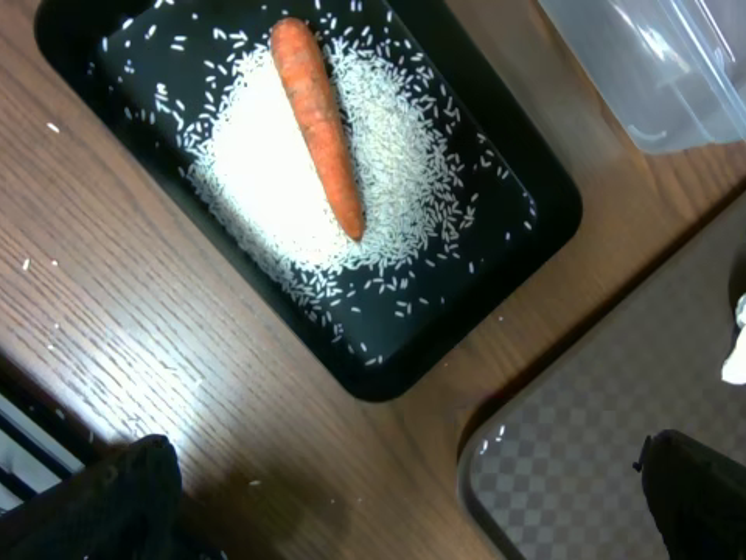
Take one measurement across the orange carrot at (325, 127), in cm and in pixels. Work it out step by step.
Physical size ≈ 2.3 cm
Endpoints: (303, 136), (341, 122)
Apparent size = √((341 − 303)² + (136 − 122)²) = 40 px
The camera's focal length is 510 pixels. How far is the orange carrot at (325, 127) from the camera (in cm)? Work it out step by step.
Depth = focal length × physical size / apparent size = 510 × 2.3 / 40 = 29.3 cm
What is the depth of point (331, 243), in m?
0.313
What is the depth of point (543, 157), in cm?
32.0
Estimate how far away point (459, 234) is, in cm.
33.4
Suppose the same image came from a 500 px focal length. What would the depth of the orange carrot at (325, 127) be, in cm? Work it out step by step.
Depth = focal length × physical size / apparent size = 500 × 2.3 / 40 = 28.8 cm
